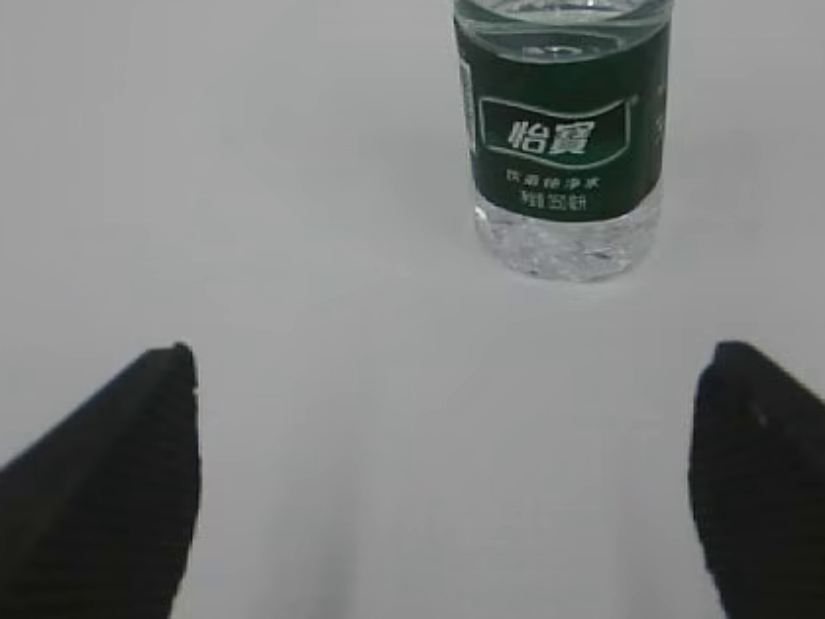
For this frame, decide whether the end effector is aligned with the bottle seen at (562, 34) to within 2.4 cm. No.
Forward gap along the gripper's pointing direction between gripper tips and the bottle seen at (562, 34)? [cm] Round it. 14
